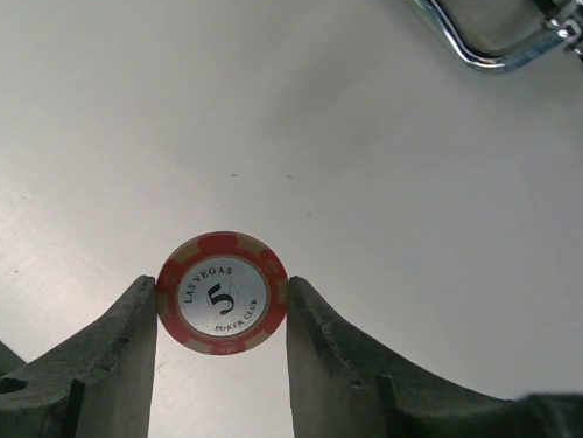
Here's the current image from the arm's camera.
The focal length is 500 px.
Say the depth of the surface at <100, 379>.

about 73 millimetres

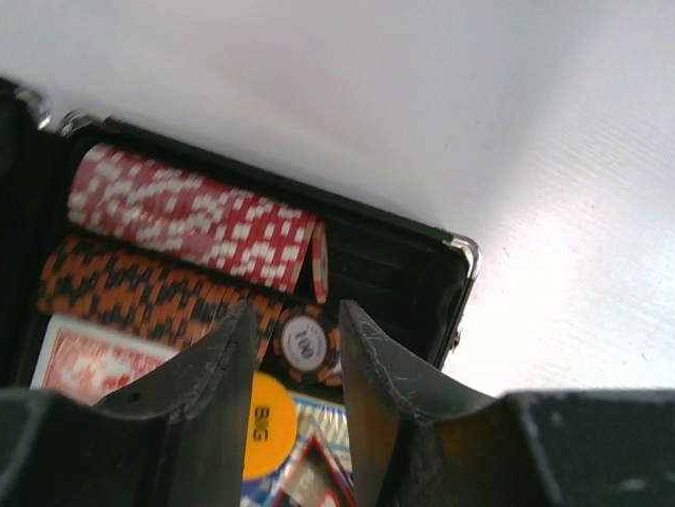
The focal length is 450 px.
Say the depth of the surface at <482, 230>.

about 263 millimetres

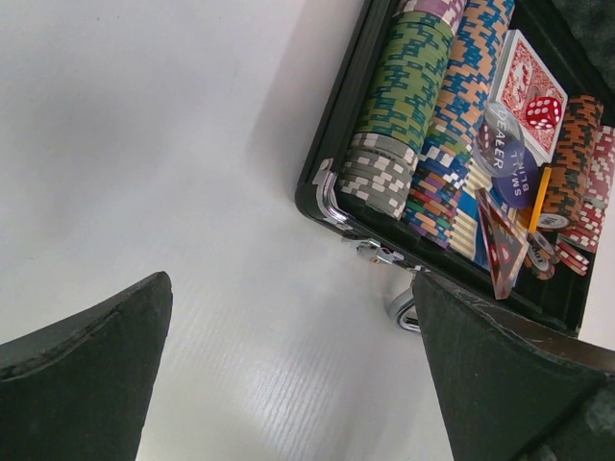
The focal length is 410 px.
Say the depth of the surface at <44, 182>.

about 158 millimetres

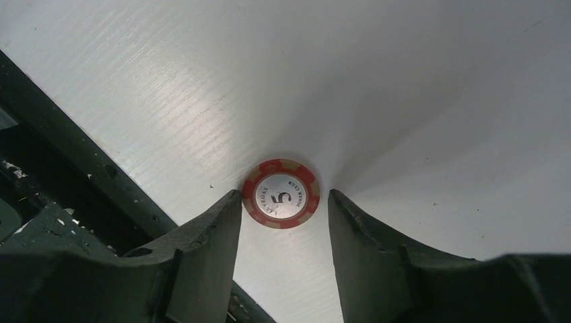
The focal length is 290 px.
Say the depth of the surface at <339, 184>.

about 149 millimetres

